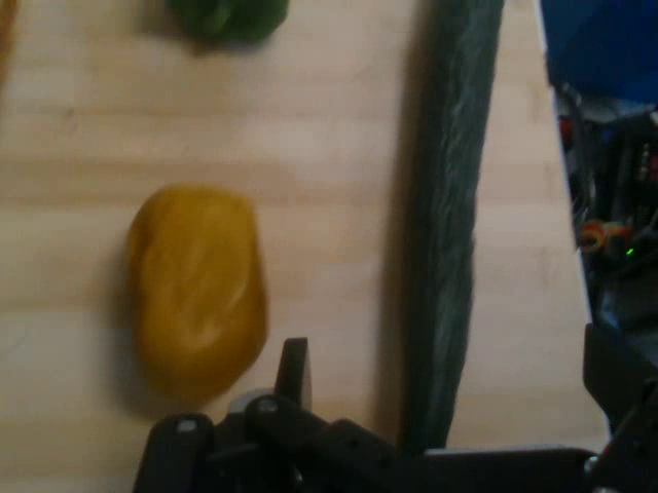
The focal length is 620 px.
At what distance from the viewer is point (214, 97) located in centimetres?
32.9

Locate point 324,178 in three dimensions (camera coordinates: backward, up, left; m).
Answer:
(-0.325, 0.035, 0.003)

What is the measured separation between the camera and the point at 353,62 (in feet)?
1.145

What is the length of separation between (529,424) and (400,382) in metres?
0.065

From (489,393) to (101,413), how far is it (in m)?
0.179

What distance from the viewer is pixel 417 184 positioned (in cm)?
31.8

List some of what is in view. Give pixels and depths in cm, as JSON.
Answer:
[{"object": "potato", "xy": [196, 288], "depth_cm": 24.7}, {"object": "pepper", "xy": [227, 20], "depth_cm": 32.3}, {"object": "cucumber", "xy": [452, 204], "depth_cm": 30.8}]

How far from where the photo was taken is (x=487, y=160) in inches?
13.45

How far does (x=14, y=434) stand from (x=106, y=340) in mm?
52

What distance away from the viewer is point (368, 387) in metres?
0.296

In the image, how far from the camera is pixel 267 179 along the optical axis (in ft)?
1.048

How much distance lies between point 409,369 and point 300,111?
0.147 metres

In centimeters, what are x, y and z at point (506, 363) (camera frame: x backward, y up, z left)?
(-30.8, -5.8, -8.7)

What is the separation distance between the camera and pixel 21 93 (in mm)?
313

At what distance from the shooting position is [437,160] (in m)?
0.313
